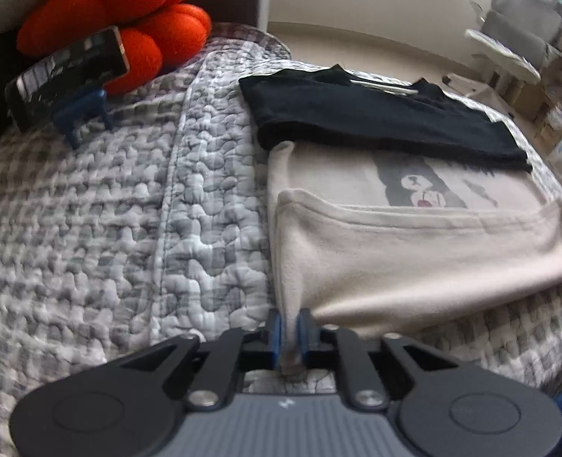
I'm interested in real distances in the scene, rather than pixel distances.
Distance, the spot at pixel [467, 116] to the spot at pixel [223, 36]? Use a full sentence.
Measured point to point, the spot at pixel [467, 116] and the spot at pixel [223, 36] are 49.9 centimetres apart.
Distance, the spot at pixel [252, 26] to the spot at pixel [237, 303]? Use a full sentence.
Measured point to point, the spot at pixel [252, 26] and the spot at pixel [237, 303] are 60.4 centimetres apart.
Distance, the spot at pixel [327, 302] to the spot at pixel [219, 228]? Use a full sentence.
Measured point to point, the spot at pixel [327, 302] and the spot at pixel [219, 228] are 9.5 centimetres apart.
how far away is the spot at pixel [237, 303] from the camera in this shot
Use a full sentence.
The distance between the lens and the spot at pixel [237, 303] is 17.3 centimetres.
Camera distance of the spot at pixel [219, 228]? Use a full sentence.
From where the picture was taken, the spot at pixel [219, 228] is about 20.6 centimetres away.
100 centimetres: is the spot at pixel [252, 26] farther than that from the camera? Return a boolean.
false
